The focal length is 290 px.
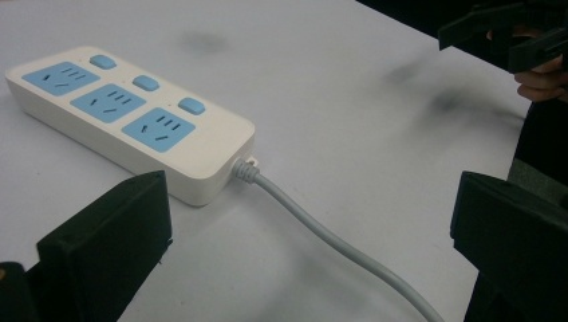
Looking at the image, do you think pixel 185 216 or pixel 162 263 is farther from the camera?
pixel 185 216

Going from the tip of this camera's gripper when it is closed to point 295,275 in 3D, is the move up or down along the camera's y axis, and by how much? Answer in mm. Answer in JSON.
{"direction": "down", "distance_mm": 61}

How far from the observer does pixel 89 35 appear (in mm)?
299

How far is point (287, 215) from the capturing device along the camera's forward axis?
20.2 centimetres

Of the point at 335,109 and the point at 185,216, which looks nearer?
the point at 185,216

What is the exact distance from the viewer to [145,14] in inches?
14.02

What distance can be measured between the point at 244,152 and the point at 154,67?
0.154 m

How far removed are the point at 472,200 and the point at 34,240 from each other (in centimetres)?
20.5

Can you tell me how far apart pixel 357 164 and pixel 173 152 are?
5.98 inches

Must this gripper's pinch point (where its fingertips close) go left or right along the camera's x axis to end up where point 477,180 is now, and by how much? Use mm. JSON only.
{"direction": "right", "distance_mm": 42}

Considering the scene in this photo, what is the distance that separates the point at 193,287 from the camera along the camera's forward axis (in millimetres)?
157

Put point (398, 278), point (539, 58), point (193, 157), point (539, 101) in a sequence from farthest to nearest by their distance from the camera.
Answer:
point (539, 101)
point (539, 58)
point (193, 157)
point (398, 278)

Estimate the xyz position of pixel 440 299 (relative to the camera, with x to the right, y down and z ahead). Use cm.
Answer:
(9.9, 8.8, 18.4)

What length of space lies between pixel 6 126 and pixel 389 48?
0.456 metres

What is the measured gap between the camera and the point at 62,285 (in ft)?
0.178

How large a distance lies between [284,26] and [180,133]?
0.295 m

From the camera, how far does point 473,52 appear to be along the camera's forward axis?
0.547 metres

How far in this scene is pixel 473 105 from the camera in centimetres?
38.1

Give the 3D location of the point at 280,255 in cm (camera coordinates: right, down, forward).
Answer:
(-0.2, 5.8, 18.0)

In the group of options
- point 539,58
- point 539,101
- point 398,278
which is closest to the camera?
point 398,278

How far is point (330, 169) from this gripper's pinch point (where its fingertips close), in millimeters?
131

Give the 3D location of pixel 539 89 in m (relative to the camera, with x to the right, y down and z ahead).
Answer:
(0.278, -0.078, 0.314)

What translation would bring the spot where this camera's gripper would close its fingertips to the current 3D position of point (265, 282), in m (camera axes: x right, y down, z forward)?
(-0.020, 0.062, 0.054)

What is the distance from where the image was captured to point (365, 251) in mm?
196

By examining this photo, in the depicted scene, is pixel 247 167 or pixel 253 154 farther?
pixel 253 154

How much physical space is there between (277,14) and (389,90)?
0.700ft

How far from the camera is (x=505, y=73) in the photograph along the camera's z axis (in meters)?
0.487
